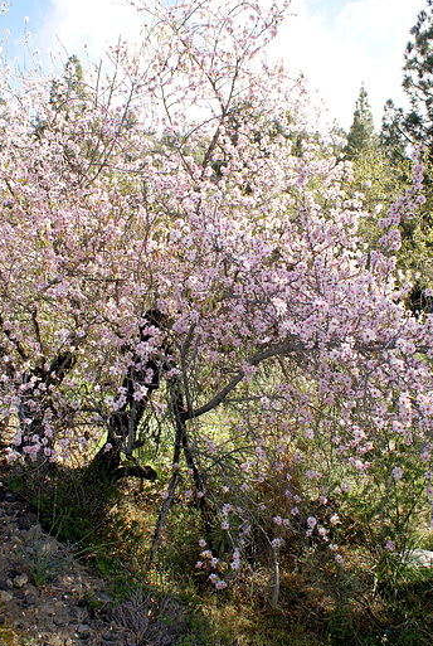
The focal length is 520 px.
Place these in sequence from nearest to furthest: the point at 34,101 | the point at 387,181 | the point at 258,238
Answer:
the point at 258,238
the point at 34,101
the point at 387,181

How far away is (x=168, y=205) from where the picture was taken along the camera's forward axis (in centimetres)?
481

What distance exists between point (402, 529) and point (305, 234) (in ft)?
10.6

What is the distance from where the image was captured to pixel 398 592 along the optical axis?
4683 mm

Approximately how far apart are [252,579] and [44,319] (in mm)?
3054

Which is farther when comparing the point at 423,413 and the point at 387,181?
the point at 387,181

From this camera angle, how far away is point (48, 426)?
3.91 m

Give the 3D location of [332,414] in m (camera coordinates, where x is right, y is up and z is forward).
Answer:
(0.95, -0.75, 4.25)

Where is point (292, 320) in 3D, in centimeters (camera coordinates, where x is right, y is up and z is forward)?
(53, 2, 361)

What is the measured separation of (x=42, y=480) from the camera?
15.1 feet

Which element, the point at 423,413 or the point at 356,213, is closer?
the point at 423,413

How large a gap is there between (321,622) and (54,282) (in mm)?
3650

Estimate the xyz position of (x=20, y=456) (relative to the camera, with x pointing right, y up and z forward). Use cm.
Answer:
(-175, -119, 469)

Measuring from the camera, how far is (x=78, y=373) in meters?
4.75

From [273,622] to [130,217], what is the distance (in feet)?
12.5

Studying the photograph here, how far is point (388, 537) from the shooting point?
498cm

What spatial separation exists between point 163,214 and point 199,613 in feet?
11.3

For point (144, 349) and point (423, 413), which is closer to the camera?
point (423, 413)

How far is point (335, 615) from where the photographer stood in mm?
4370

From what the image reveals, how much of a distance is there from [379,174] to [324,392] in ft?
32.5

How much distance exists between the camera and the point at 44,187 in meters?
5.02

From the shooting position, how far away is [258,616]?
4.35 m

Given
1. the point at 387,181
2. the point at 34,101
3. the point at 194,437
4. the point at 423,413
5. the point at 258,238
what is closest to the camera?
the point at 423,413
